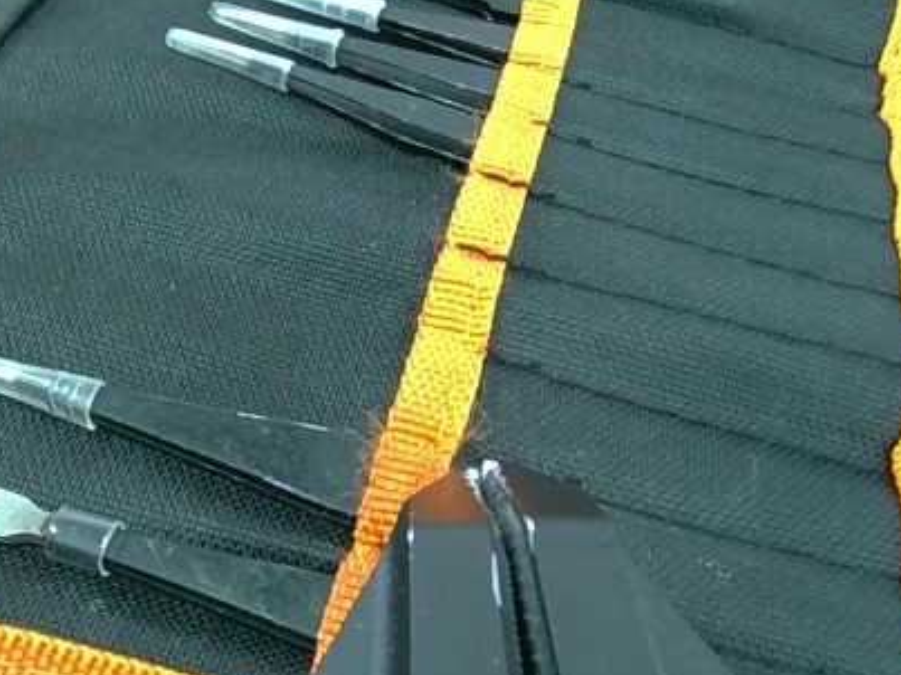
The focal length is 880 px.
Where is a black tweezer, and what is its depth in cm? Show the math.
Pixel: (430, 126)
Edge pixels: (165, 36), (475, 140)
Size in the image = sqrt((475 - 165)**2 + (140 - 36)**2) = 327 px
Physical size ~ 5.4 cm
Distance = focal length * physical size / size in the image = 880 * 5.4 / 327 = 14.5 cm
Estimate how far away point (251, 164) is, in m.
0.131
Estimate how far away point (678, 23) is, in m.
0.157
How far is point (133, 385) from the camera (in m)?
0.109
